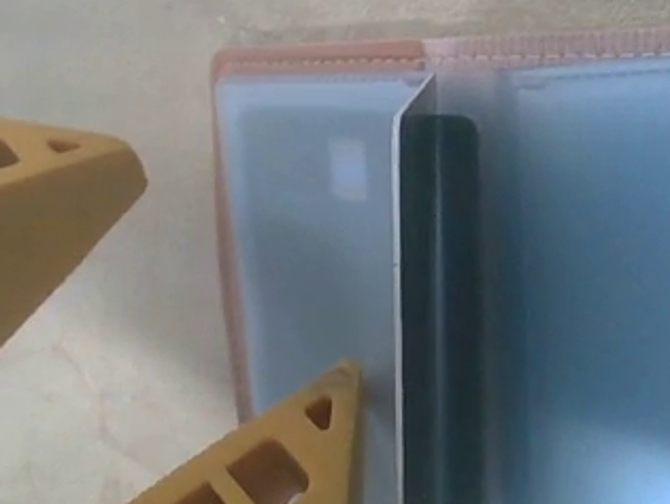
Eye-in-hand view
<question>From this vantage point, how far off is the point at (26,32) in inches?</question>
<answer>Roughly 9.9in from the viewpoint.</answer>
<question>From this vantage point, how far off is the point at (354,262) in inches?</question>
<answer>Roughly 6.0in from the viewpoint.</answer>
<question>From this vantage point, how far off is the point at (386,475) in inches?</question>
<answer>Roughly 5.9in from the viewpoint.</answer>
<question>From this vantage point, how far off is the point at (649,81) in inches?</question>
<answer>Roughly 4.3in from the viewpoint.</answer>
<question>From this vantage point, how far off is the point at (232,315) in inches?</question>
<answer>Roughly 7.6in from the viewpoint.</answer>
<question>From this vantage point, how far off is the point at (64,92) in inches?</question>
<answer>Roughly 9.4in from the viewpoint.</answer>
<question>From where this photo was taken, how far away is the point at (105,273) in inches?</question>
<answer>9.4in or so.</answer>
